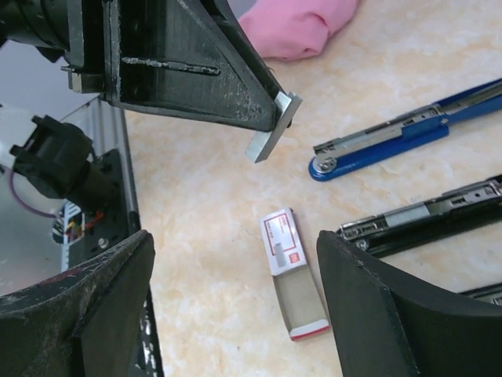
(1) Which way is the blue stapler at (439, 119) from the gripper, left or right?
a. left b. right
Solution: b
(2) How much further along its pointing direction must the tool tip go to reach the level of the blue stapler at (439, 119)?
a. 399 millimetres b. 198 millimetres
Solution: b
